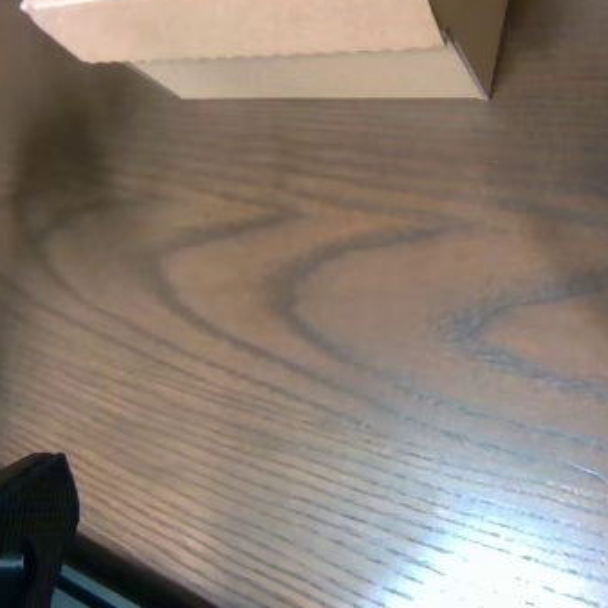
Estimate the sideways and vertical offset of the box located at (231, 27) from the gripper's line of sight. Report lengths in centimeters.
left 4.8, up 6.6
